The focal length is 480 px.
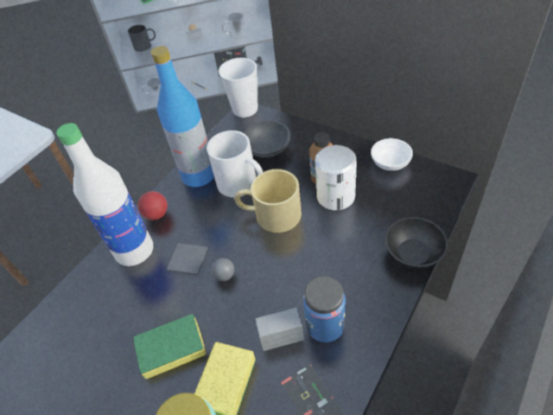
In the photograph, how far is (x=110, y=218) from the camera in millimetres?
798

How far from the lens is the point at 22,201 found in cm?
216.8

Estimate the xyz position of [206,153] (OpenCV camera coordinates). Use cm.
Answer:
(-14.2, -11.0, 97.8)

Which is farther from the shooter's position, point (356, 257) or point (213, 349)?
point (356, 257)

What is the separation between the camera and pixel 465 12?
36.78 inches

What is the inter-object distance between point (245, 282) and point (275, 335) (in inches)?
5.66

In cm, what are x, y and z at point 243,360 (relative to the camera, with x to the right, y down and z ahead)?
(-5.1, 23.3, 72.8)

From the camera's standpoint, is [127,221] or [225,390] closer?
[225,390]

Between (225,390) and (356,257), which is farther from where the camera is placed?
(356,257)

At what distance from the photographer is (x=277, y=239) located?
2.981ft

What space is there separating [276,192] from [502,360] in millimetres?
496

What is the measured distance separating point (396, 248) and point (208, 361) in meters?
0.38

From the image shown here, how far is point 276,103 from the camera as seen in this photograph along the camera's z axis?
244.8 cm

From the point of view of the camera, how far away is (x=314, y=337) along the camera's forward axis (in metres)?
0.76

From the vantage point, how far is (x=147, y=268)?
0.90m

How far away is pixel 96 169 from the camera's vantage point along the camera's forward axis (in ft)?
2.45

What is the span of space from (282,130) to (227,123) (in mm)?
148

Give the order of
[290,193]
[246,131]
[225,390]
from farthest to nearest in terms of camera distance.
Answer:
[246,131] → [290,193] → [225,390]

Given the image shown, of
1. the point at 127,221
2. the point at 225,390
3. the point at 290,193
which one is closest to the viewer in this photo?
the point at 225,390

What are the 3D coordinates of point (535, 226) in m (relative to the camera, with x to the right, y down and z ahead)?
(0.980, 0.070, 1.815)

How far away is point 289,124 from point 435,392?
94.7 centimetres

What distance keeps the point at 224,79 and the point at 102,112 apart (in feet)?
5.53

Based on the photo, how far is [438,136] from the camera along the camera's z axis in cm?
117.7
